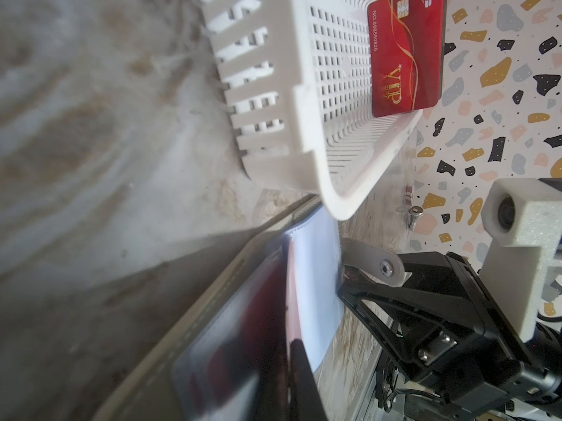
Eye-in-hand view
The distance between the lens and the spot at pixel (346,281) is 165 mm.
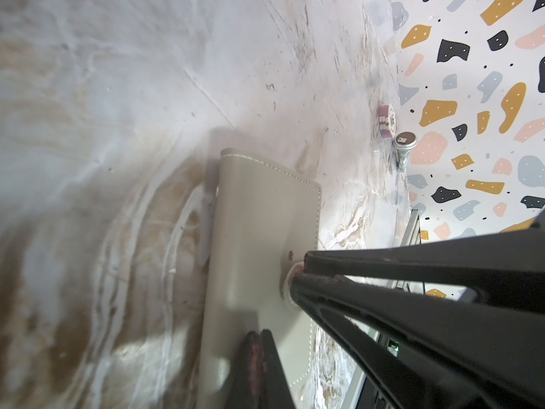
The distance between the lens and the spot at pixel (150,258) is 76 mm.
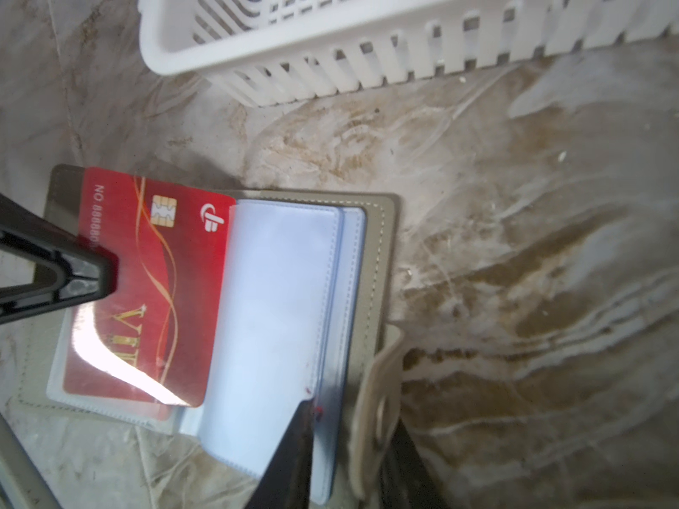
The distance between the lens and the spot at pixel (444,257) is 95 mm.
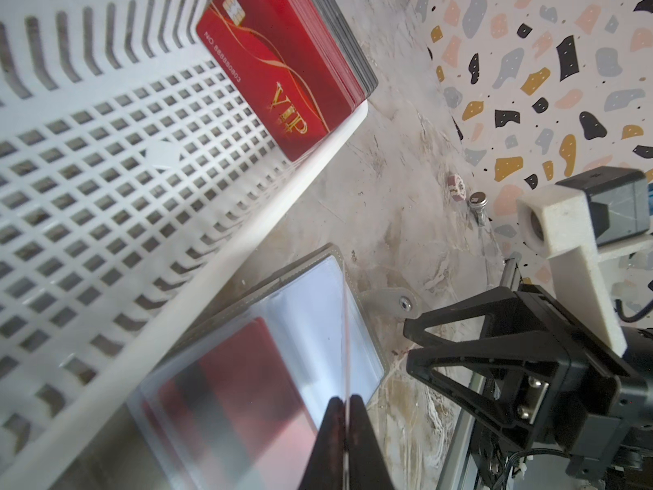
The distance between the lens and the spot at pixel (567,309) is 164 mm.
